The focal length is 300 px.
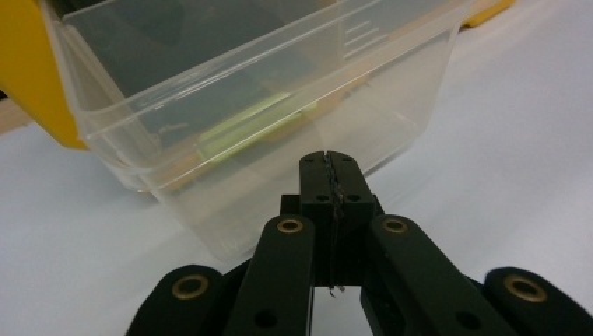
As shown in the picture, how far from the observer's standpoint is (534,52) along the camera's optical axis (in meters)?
0.211

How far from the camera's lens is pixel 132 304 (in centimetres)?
13.8

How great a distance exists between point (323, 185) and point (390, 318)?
0.037 meters

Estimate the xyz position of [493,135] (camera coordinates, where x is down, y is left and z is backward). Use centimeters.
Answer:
(-1.9, -11.2, -17.2)

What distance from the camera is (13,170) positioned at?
0.202m

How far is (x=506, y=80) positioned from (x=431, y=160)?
0.292ft

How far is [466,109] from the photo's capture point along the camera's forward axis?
187mm

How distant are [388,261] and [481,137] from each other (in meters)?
0.144

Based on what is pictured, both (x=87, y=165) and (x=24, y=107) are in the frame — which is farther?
(x=87, y=165)

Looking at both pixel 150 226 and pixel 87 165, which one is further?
pixel 87 165

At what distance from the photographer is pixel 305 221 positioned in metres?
0.074

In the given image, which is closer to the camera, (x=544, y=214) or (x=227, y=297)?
(x=227, y=297)

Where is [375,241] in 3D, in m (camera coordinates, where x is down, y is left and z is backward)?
(0.017, -0.018, -0.070)

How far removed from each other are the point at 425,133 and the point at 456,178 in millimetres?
34

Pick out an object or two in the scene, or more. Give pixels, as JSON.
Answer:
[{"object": "clear plastic drawer", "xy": [266, 105]}]

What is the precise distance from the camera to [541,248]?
0.132 meters

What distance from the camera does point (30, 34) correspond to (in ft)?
0.303

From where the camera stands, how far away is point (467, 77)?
8.01 inches
